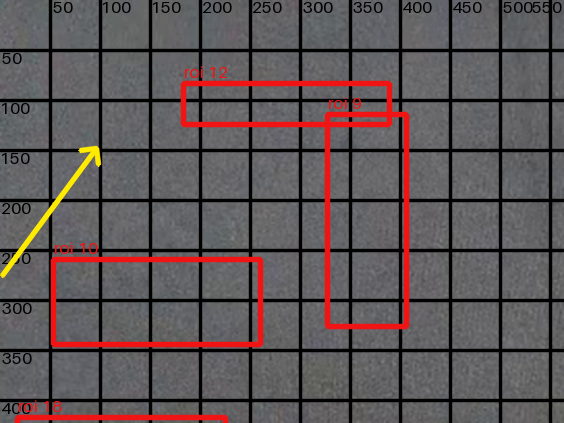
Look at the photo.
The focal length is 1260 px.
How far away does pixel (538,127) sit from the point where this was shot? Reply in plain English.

12.3 inches or so.

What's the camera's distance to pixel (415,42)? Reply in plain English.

Somewhere near 13.1 inches.

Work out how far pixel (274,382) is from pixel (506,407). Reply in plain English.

Just about 1.9 inches.

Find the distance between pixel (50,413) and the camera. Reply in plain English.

Estimated at 10.5 inches.

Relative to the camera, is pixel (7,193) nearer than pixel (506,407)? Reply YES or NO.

NO

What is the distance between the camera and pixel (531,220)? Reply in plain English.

The depth is 11.6 inches.

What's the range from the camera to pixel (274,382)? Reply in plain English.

The camera is 10.6 inches from pixel (274,382).

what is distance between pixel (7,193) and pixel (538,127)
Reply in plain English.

The distance is about 5.1 inches.

